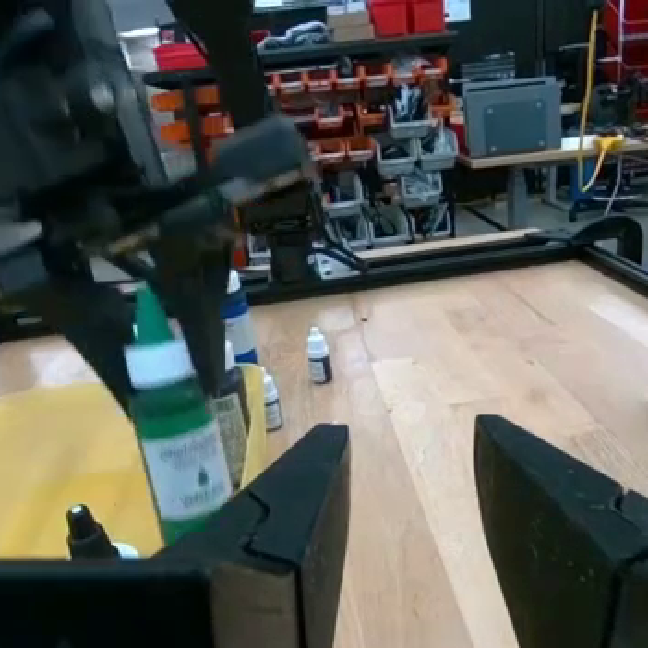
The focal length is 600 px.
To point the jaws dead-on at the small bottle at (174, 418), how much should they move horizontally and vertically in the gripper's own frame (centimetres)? The gripper should go 8.5 cm to the left and 6.1 cm down.
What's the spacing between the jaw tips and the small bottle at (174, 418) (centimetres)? 15.9 cm, roughly.
